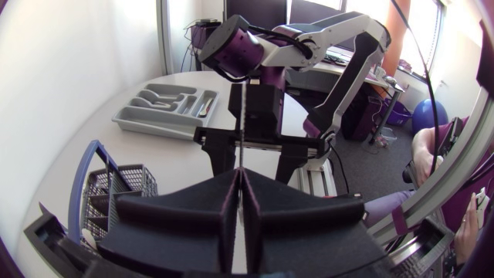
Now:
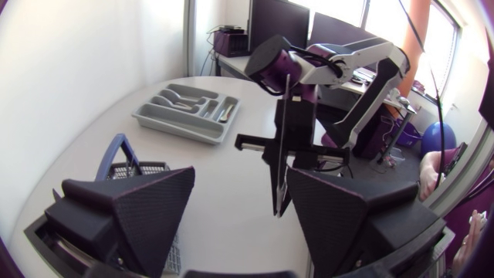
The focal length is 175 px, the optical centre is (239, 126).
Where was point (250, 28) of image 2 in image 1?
[226, 20]
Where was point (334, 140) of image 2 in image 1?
[316, 124]
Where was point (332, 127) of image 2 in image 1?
[312, 112]
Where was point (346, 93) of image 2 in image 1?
[330, 75]
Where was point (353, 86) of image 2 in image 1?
[337, 69]
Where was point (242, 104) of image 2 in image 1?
[221, 97]
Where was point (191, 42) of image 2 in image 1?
[166, 38]
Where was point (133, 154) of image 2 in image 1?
[110, 160]
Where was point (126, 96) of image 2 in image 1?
[107, 101]
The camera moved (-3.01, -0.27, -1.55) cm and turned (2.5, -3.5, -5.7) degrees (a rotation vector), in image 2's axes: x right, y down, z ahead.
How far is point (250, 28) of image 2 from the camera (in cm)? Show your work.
Same point in image 1: (226, 20)
Lens distortion: too large to triangulate
Depth by eye ~ 108.8 cm
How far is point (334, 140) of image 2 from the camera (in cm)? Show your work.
Same point in image 1: (316, 124)
Lens distortion: too large to triangulate
Depth by eye ~ 38.6 cm
